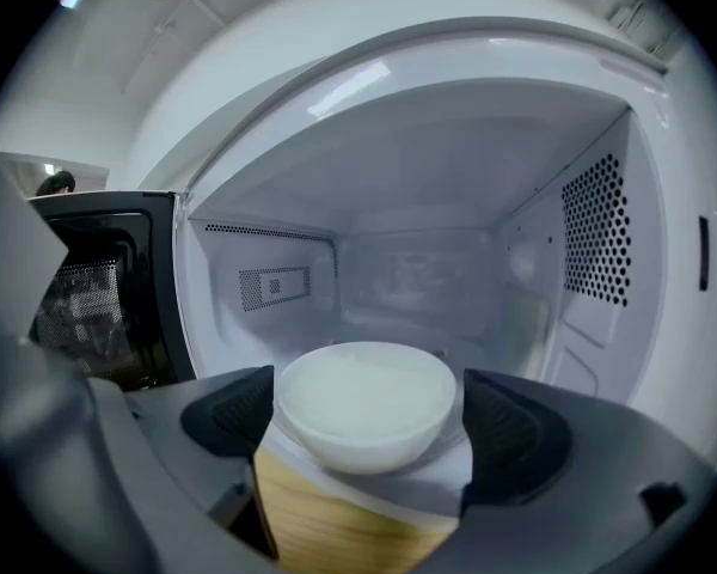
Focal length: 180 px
<question>i need the depth for point (305, 300)</question>
<answer>33.3 cm</answer>
<question>depth of point (409, 279)</question>
<answer>32.9 cm</answer>
<question>Find the real distance, not the image one, between point (237, 221) and point (471, 244).</question>
<answer>33.9 cm</answer>
<question>Say the depth of point (306, 313).</question>
<answer>33.3 cm</answer>
<question>farther from camera: point (295, 139) than point (339, 257)? Answer yes or no.</question>
<answer>No</answer>
<question>Compared with point (471, 244), is point (237, 221) farther from the camera? Answer yes or no.</question>
<answer>No</answer>
